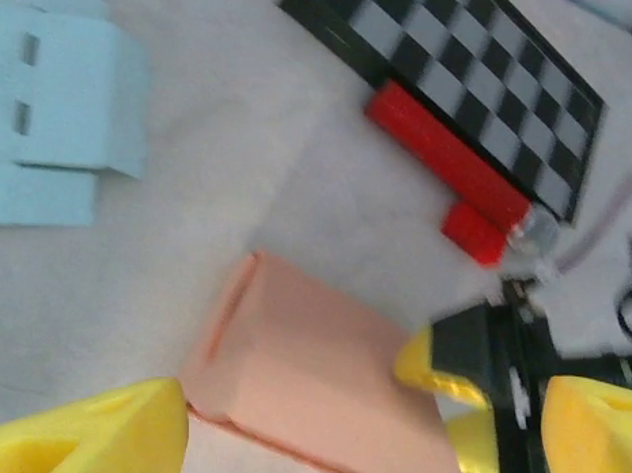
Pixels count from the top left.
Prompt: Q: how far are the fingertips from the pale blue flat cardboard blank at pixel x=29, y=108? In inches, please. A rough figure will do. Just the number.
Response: 12

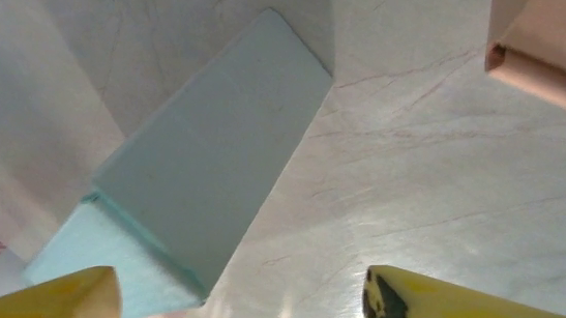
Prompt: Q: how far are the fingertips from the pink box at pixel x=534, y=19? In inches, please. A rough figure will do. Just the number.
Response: 3

